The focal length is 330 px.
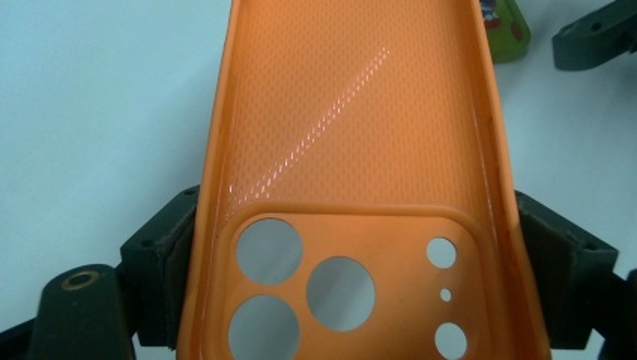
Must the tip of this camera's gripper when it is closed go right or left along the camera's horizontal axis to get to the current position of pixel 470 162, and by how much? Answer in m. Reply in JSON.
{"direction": "right", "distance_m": 0.028}

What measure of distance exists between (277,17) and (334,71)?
1.00 inches

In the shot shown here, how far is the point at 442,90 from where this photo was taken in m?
0.088

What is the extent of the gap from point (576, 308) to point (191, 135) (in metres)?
0.185

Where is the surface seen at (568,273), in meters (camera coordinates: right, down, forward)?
(0.047, 0.018, 0.061)

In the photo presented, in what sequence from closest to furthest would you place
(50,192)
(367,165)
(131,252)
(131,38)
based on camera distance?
(131,252), (367,165), (50,192), (131,38)

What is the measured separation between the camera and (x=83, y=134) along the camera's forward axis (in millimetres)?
186

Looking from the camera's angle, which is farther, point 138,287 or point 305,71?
point 305,71

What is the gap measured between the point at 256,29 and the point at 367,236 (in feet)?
0.221

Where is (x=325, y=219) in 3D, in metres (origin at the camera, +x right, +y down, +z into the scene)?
(0.002, 0.009, 0.076)

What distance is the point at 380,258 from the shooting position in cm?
7.4

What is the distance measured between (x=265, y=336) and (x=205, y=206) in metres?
0.108

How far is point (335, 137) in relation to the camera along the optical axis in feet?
0.276

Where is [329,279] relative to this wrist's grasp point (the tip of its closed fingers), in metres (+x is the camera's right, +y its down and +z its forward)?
(-0.004, 0.044, 0.056)

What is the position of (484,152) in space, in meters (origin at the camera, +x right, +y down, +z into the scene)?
(0.042, -0.007, 0.081)

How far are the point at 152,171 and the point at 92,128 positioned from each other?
46 millimetres

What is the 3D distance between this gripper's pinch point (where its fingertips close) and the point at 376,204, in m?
0.036

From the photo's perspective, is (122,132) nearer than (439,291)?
No

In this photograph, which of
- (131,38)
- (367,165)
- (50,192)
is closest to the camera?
(367,165)

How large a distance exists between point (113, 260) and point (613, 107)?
0.319m

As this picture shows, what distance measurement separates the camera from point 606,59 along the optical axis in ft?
0.399

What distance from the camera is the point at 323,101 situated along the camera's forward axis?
0.288ft

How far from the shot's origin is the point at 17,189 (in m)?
0.173

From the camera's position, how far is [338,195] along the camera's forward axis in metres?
0.079

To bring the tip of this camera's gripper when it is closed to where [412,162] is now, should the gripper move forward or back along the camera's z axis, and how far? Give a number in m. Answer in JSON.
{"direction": "back", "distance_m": 0.032}

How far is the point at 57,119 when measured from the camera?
188 millimetres

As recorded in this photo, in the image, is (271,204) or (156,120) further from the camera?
(156,120)
